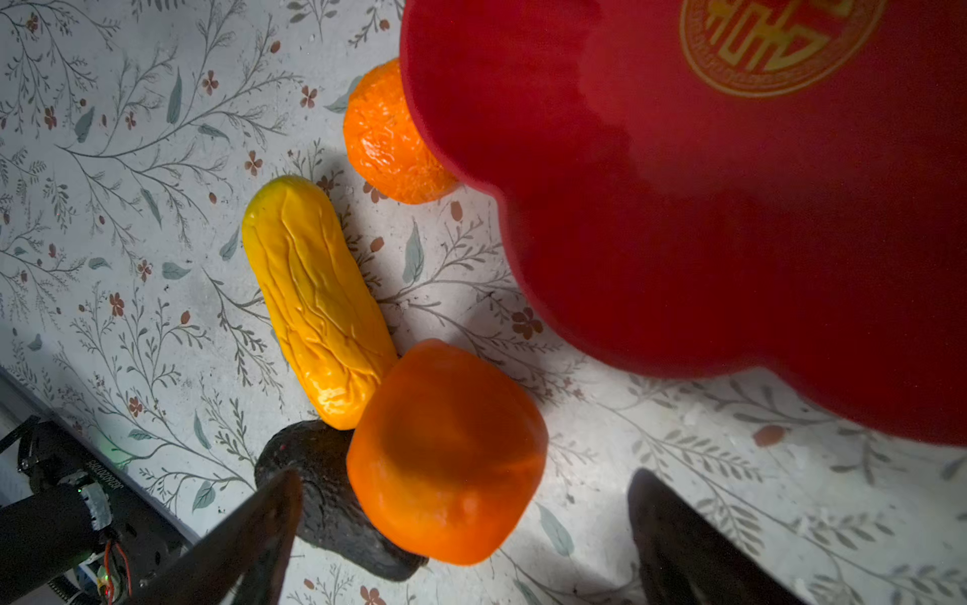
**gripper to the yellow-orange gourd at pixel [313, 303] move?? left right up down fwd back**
68 mm to the left; 14 mm up; 76 mm forward

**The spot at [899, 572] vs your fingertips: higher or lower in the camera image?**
lower

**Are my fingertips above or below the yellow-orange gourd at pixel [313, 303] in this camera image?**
below

